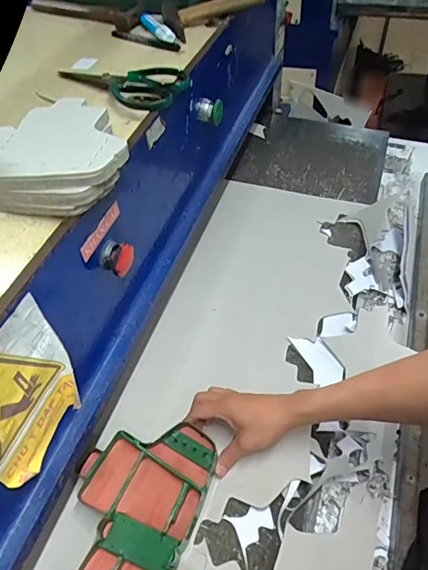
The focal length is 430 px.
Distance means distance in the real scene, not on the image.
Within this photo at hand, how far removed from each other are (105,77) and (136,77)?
0.049 metres

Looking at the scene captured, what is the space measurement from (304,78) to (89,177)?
4.959ft

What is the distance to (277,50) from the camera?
1.040m

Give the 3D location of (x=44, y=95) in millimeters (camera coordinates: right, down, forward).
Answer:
(-231, -258, 592)

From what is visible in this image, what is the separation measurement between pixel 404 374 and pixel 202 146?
481mm

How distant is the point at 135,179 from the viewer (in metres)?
0.509

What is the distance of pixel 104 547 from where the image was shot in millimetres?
502

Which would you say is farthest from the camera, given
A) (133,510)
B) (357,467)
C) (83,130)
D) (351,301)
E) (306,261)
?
(306,261)

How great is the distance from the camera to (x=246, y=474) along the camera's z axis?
1.845ft

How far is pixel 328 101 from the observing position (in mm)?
1689

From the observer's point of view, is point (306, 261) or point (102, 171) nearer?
point (102, 171)

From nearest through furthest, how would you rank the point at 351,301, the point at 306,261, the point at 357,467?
the point at 357,467
the point at 351,301
the point at 306,261

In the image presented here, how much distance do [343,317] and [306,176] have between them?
0.375m

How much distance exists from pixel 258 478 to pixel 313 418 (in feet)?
0.373

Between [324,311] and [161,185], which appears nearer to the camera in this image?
[161,185]

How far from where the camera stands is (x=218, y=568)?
501 mm

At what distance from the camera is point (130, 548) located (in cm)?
49.9

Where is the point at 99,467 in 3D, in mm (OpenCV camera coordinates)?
(-148, 236, 554)

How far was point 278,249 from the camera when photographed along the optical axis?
82.3 cm

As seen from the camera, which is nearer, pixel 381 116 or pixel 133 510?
pixel 133 510

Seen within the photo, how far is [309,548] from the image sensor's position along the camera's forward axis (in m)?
0.513

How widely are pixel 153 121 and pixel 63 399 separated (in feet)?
1.105

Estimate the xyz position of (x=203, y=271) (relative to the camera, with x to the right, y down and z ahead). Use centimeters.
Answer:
(-1.9, -2.5, 79.8)
